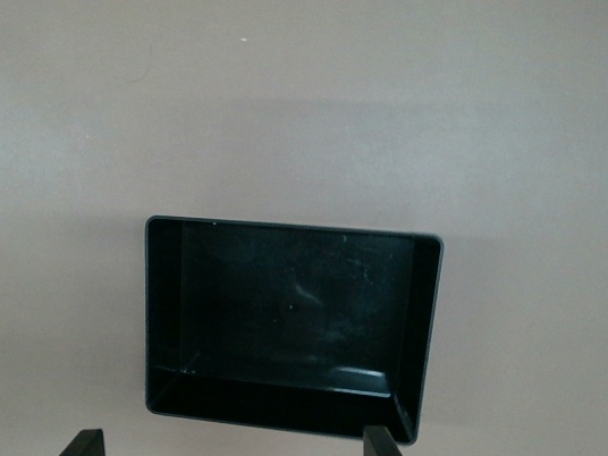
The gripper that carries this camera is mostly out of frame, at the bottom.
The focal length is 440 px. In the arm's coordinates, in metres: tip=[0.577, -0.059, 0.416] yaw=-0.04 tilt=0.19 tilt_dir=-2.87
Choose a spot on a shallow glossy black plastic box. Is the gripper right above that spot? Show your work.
Shallow glossy black plastic box: pixel (295, 328)
Going straight down, the gripper lands at: (310, 263)
Gap right in the image ≈ -0.019 m
Gap up in the image ≈ -0.090 m
Image right, in the arm's axes = (cos(yaw), sin(yaw)) = (cos(-0.04), sin(-0.04)) = (0.999, -0.040)
Image up, in the arm's axes = (-sin(yaw), cos(yaw)) = (0.040, 0.999)
Move = gap right · image right + gap up · image up = -0.019 · (0.999, -0.040) + (-0.090) · (0.040, 0.999) = (-0.023, -0.089) m
Goal = tip + move = (0.577, -0.059) + (-0.023, -0.089) = (0.554, -0.148) m
Length of the move = √((-0.023)² + (-0.089)²) = 0.092 m
Lined up (within 0.02 m)? 0.092 ≥ 0.02, so no
